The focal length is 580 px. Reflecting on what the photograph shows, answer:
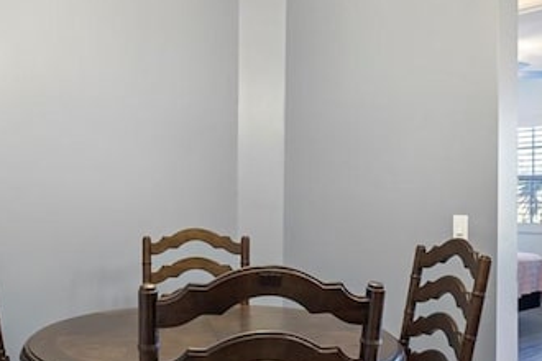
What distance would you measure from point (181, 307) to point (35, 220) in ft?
5.57

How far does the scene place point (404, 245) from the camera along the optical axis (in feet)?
9.37

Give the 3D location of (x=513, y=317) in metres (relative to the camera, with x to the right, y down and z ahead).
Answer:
(1.06, 0.61, 2.61)

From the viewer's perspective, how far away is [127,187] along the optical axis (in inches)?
112

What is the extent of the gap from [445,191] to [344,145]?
624 mm

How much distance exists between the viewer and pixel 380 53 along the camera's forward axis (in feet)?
9.83

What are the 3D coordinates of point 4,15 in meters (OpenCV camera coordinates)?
(-1.13, -0.70, 2.43)

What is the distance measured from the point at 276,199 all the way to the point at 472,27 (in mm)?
1364

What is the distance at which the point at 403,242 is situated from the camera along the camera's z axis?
9.40 ft

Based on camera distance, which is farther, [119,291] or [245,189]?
[245,189]

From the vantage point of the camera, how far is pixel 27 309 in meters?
2.44

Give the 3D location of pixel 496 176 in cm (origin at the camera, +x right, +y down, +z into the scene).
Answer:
(95, -1, 255)

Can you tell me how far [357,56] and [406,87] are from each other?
350 millimetres

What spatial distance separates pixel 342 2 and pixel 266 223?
1.27 meters

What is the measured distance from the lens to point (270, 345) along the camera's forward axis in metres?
1.06

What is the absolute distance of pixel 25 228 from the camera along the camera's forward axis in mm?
2457

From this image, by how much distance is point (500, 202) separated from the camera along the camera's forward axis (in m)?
2.55

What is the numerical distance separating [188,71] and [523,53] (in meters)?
4.02

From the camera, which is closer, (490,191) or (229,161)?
(490,191)

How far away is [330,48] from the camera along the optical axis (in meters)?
3.20

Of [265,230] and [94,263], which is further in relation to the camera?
[265,230]
